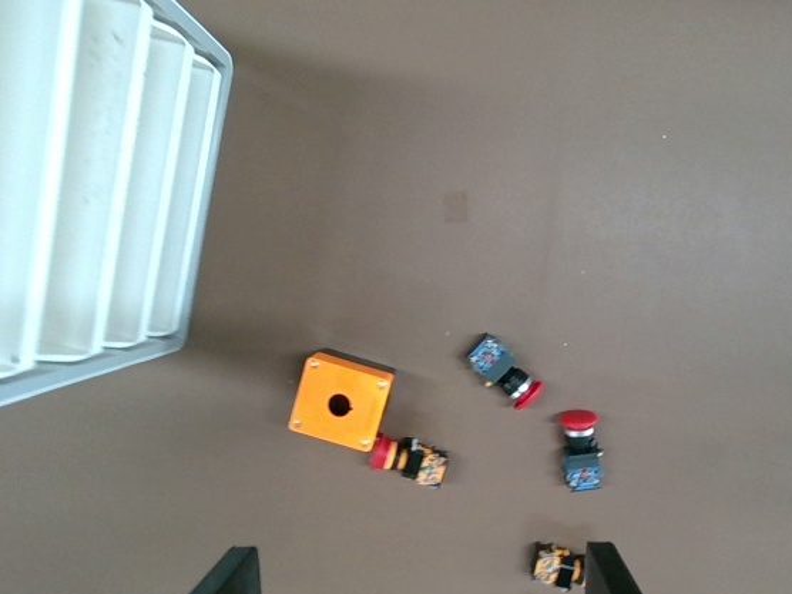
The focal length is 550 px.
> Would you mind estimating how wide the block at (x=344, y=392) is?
8.0 cm
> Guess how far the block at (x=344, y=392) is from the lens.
50.1 cm
